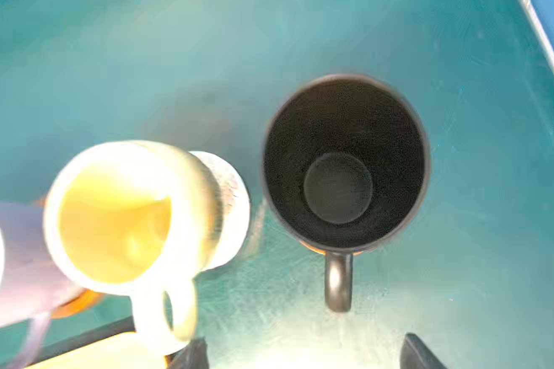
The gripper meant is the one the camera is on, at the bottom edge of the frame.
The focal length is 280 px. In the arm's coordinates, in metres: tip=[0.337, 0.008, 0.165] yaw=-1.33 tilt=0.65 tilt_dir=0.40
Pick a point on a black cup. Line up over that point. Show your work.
Black cup: pixel (345, 158)
Where the gripper would land: (317, 285)
Offset right in the picture ≈ 0.027 m
Offset up in the picture ≈ 0.101 m
Picture right, in the arm's axes = (cos(yaw), sin(yaw)) = (cos(-1.33), sin(-1.33)) = (0.238, -0.971)
Picture up, in the arm's axes = (-sin(yaw), cos(yaw)) = (0.971, 0.238)
Move = offset right · picture right + offset up · picture up = 0.027 · (0.238, -0.971) + 0.101 · (0.971, 0.238) = (0.104, -0.002) m
New position = tip + move = (0.337, 0.008) + (0.104, -0.002) = (0.441, 0.006) m
Length of the move = √(0.104² + (-0.002)²) = 0.104 m
Already lined up (within 0.02 m)? 0.104 ≥ 0.02, so no
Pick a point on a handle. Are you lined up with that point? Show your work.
Handle: pixel (336, 261)
Where the gripper would land: (317, 285)
Offset right in the picture ≈ 0.015 m
Offset up in the picture ≈ 0.025 m
Picture right, in the arm's axes = (cos(yaw), sin(yaw)) = (cos(-1.33), sin(-1.33)) = (0.238, -0.971)
Picture up, in the arm's axes = (-sin(yaw), cos(yaw)) = (0.971, 0.238)
Move = offset right · picture right + offset up · picture up = 0.015 · (0.238, -0.971) + 0.025 · (0.971, 0.238) = (0.028, -0.009) m
New position = tip + move = (0.337, 0.008) + (0.028, -0.009) = (0.365, -0.001) m
Length of the move = √(0.028² + (-0.009)²) = 0.029 m
Lined up (within 0.02 m)? 0.029 ≥ 0.02, so no
